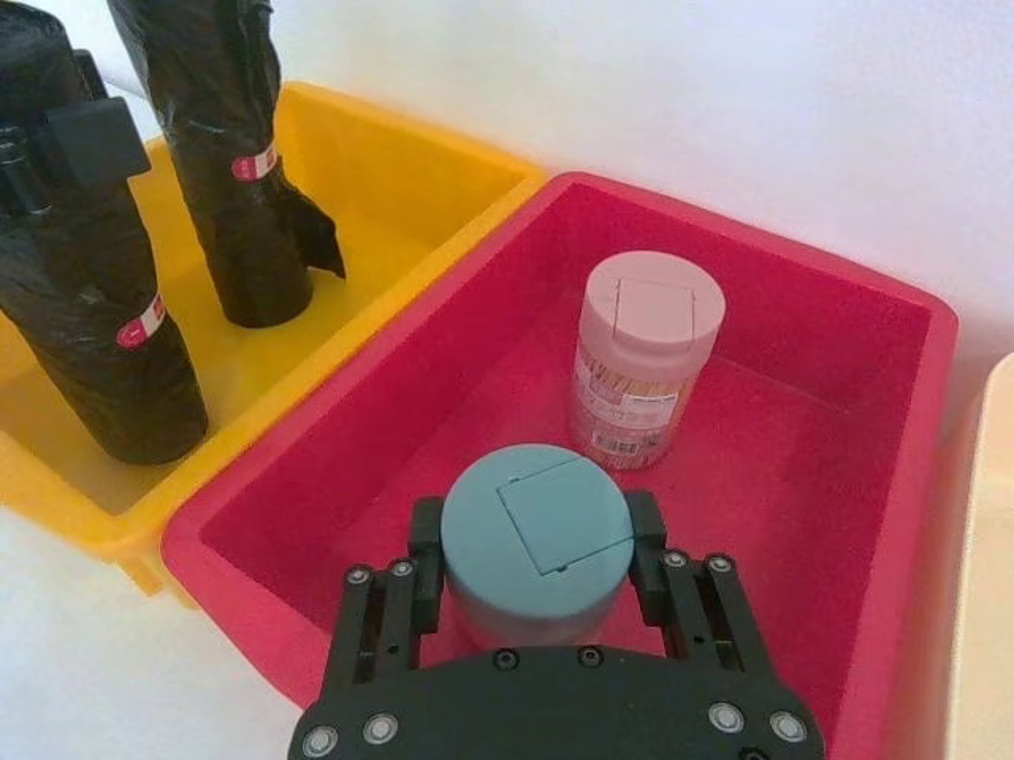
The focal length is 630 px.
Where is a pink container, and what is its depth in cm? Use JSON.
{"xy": [642, 357], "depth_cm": 21.3}
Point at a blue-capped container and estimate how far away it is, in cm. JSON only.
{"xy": [531, 507], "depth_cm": 15.7}
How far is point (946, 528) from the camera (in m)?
0.177
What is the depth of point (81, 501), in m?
0.172
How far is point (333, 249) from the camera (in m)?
0.323
